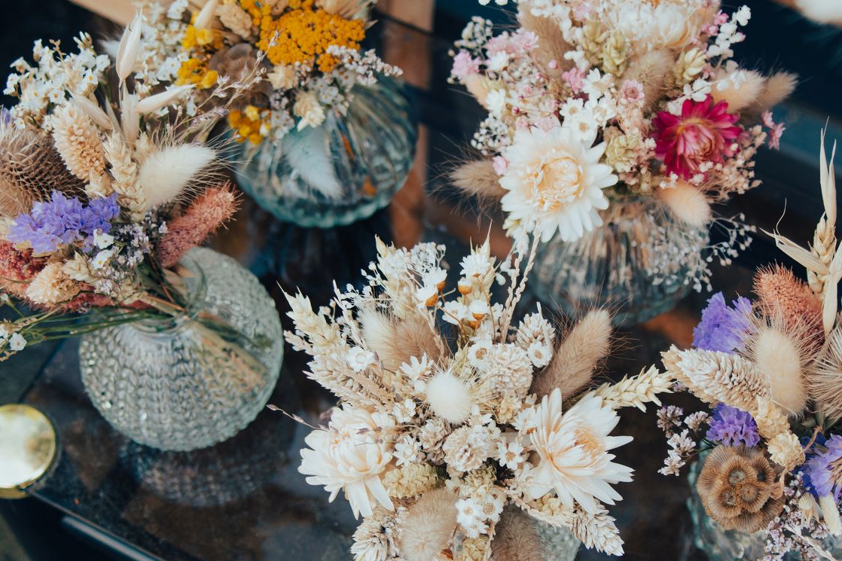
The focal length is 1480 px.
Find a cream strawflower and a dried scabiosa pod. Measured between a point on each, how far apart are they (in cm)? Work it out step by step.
Cream strawflower: pixel (575, 452), depth ≈ 61.1 cm
Dried scabiosa pod: pixel (739, 488), depth ≈ 64.5 cm
Offset in the image plane ≈ 7.6 cm
Depth offset = 64.5 − 61.1 = 3.4 cm
Distance = √(offset in the image plane² + depth offset²) = √(7.6² + 3.4²) = 8.3 cm
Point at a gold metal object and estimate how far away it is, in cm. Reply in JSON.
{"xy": [11, 449], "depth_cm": 78.6}
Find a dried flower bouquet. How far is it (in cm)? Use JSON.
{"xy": [823, 394], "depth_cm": 64.2}
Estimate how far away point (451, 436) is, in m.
0.631
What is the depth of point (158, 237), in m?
0.686
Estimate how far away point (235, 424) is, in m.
0.798
